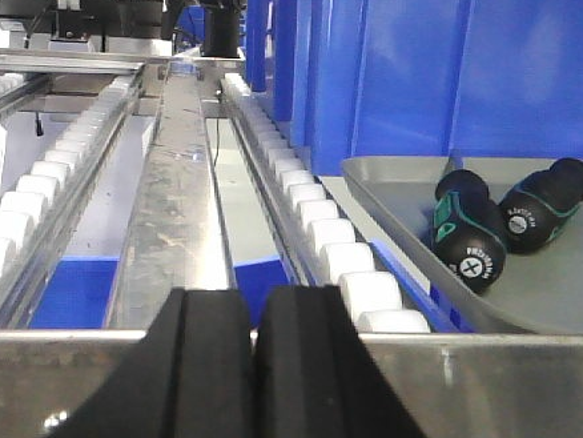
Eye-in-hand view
> So how far away from us is the point at [198, 292] in this picture? Report lengths in cm.
10.7 cm.
> So how far away from us is the point at [364, 425] in this picture? Report lengths in cm.
7.9 cm.
> So how far away from us is the point at [202, 348] in this picture? Report lengths in cm.
9.2 cm.
> So how far away from us is the point at [67, 361] in this picture? Report lengths in cm.
15.8 cm.
> So how far away from us is the point at [487, 224] in this picture? Report lengths in cm.
27.5 cm.
> So how far away from us is the point at [453, 132] in this picture? Report lengths in cm.
44.3 cm.
> How far into the scene is the point at [159, 409], counting from the camera? Report lengths in cm.
7.9 cm.
